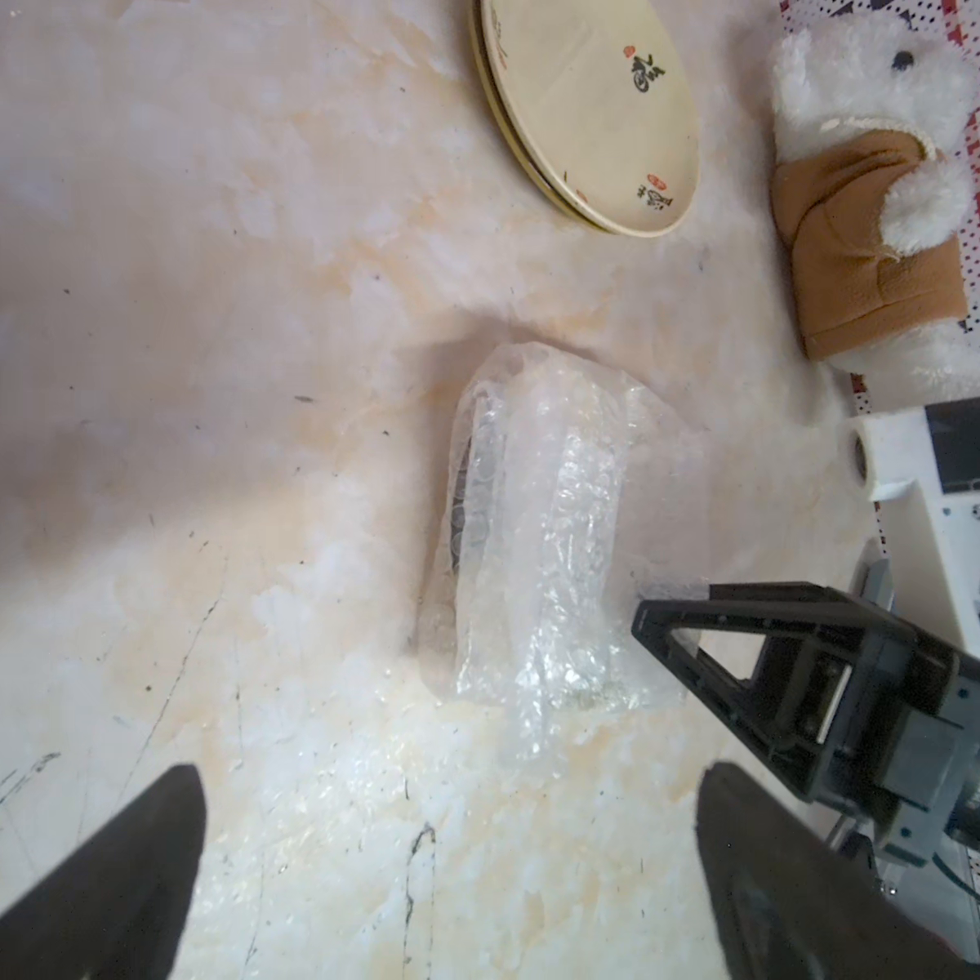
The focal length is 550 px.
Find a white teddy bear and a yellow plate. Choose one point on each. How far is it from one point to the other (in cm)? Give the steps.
White teddy bear: pixel (874, 90), depth ≈ 35.0 cm
Yellow plate: pixel (585, 63), depth ≈ 28.9 cm
Difference across the image ≈ 20.2 cm
Depth difference = 35.0 - 28.9 = 6.1 cm
Total distance = √(difference across the image² + depth difference²) = √(20.2² + 6.1²) = 21.1 cm
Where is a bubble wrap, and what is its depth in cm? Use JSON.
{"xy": [574, 515], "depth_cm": 21.6}
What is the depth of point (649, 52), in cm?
31.0
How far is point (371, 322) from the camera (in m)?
0.215
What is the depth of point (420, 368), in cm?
22.7
